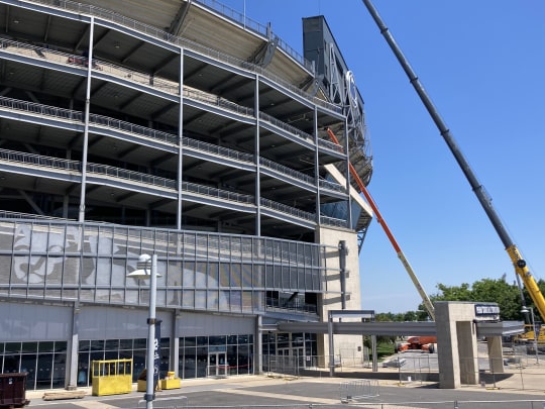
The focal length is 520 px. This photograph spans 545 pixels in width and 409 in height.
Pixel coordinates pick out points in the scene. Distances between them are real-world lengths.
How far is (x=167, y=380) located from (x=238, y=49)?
106 feet

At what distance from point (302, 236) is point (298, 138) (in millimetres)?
10791

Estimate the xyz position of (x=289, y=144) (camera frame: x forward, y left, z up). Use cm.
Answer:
(5452, -175, 627)

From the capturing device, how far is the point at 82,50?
143 ft

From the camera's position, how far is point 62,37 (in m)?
42.3

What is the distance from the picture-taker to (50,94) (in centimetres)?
4257

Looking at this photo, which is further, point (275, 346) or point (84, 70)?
point (275, 346)

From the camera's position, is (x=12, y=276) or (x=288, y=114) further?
(x=288, y=114)

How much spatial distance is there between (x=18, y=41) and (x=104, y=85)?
773 centimetres

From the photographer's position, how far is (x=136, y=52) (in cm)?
4439

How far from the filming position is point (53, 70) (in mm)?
37719

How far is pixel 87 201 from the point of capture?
4435 centimetres

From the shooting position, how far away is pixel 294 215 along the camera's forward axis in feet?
167

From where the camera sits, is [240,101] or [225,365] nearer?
[225,365]

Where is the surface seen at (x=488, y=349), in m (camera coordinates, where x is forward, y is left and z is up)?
(39.07, -16.26, -10.92)

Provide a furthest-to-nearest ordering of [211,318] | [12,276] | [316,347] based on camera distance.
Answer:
[316,347], [211,318], [12,276]

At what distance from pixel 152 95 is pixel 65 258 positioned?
15.3m

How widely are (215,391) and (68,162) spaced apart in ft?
64.1

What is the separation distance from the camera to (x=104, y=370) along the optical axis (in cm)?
3249

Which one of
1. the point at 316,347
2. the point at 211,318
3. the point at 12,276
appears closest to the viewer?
the point at 12,276

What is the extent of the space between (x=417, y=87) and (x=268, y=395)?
42972 mm

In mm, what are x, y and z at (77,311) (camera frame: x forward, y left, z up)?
(34592, 13099, -7172)

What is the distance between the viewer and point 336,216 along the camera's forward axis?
210 feet
